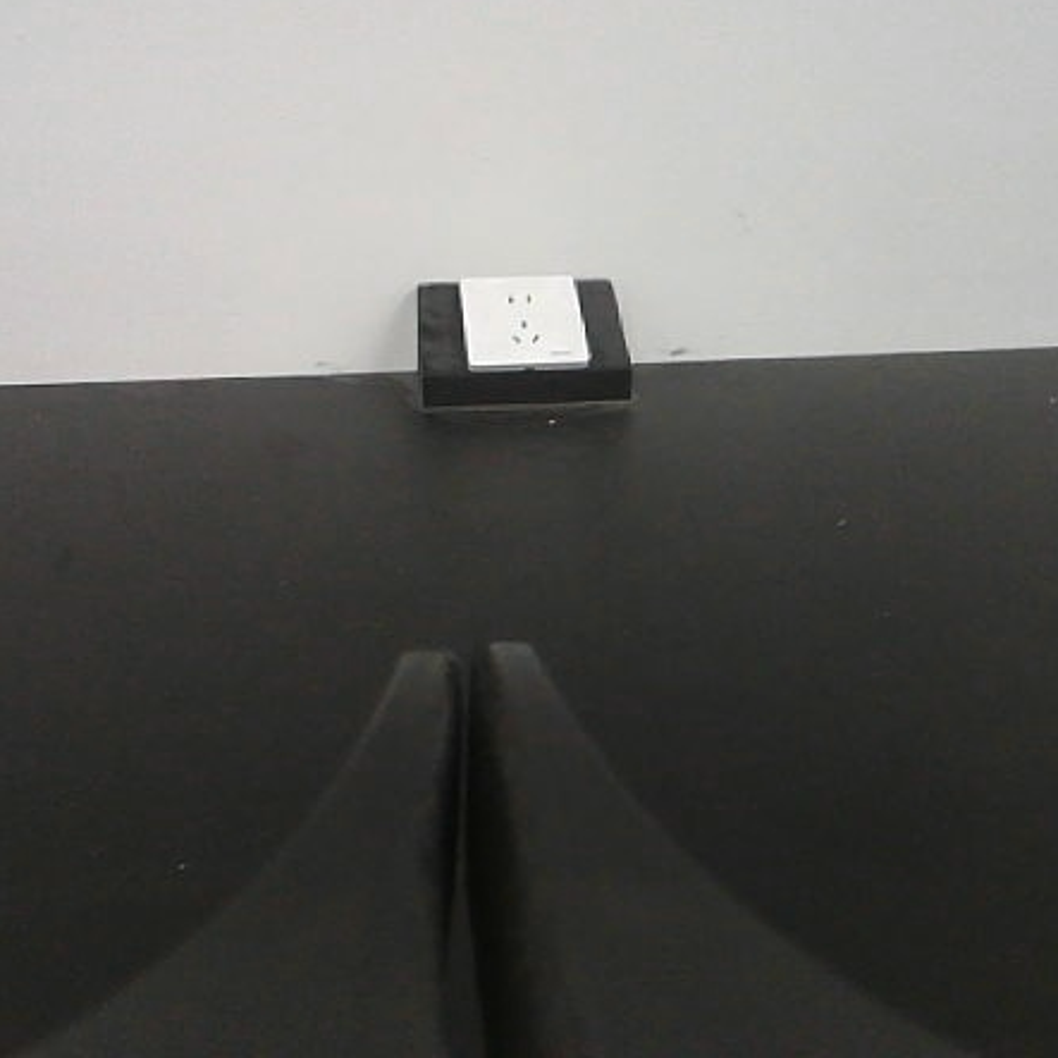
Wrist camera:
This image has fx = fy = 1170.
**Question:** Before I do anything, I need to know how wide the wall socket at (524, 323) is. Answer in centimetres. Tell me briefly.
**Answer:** Measured across, the wall socket at (524, 323) comes to 8.5 cm.

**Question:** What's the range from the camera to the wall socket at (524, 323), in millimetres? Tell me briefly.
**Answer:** The distance from the camera to the wall socket at (524, 323) is 831 mm.

